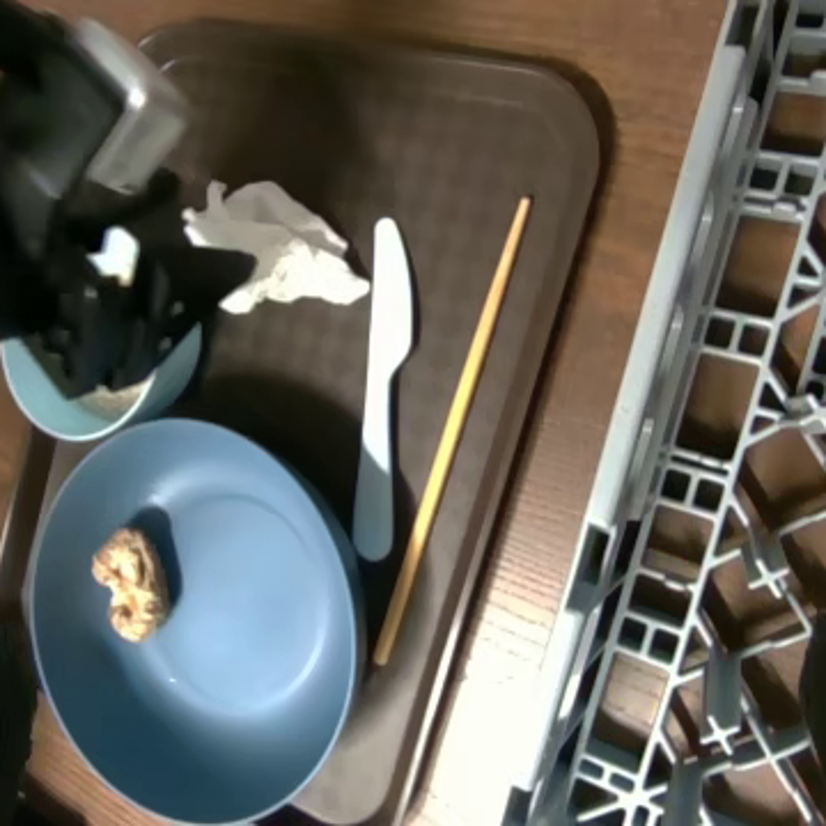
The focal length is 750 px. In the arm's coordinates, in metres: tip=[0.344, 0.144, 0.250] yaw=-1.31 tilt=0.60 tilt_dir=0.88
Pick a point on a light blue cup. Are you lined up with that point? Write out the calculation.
Light blue cup: at (88, 421)
Spot straight below the gripper: (617, 535)
Error right in the image ≈ -0.294 m
Error up in the image ≈ 0.045 m
Image right, in the arm's axes = (cos(yaw), sin(yaw)) = (cos(-1.31), sin(-1.31)) = (0.258, -0.966)
Image up, in the arm's axes = (-sin(yaw), cos(yaw)) = (0.966, 0.258)
Move = error right × image right + error up × image up = -0.294 × (0.258, -0.966) + 0.045 × (0.966, 0.258) = (-0.032, 0.296) m
New position = tip + move = (0.344, 0.144) + (-0.032, 0.296) = (0.312, 0.440) m
Distance to move = √((-0.032)² + 0.296²) = 0.298 m
Lined up (within 0.02 m)? 0.298 ≥ 0.02, so no
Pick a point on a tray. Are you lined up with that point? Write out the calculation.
Tray: at (414, 136)
Spot straight below the gripper: (617, 535)
Error right in the image ≈ -0.108 m
Error up in the image ≈ 0.187 m
Image right, in the arm's axes = (cos(yaw), sin(yaw)) = (cos(-1.31), sin(-1.31)) = (0.258, -0.966)
Image up, in the arm's axes = (-sin(yaw), cos(yaw)) = (0.966, 0.258)
Move = error right × image right + error up × image up = -0.108 × (0.258, -0.966) + 0.187 × (0.966, 0.258) = (0.153, 0.153) m
New position = tip + move = (0.344, 0.144) + (0.153, 0.153) = (0.497, 0.297) m
Distance to move = √(0.153² + 0.153²) = 0.216 m
Lined up (within 0.02 m)? 0.216 ≥ 0.02, so no
